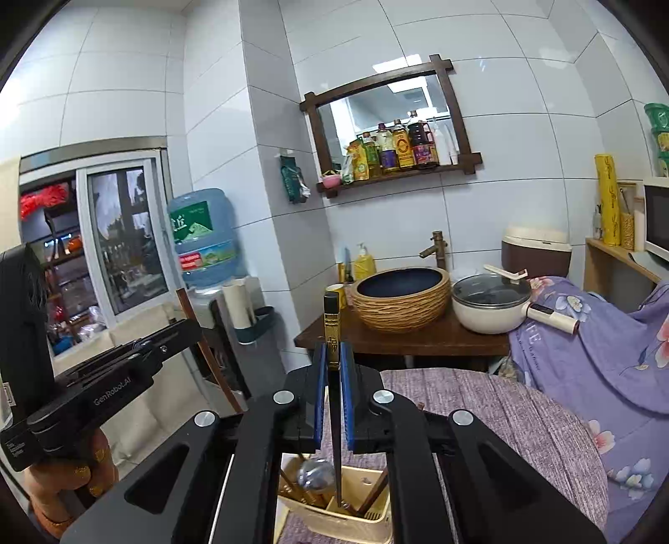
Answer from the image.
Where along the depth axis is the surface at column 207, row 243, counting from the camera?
87.9 cm
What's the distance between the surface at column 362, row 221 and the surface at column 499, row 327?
78.1 cm
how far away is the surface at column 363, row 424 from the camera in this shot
6.8 cm
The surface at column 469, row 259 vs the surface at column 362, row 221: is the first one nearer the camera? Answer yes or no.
yes
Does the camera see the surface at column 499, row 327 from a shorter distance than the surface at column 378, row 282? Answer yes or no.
yes
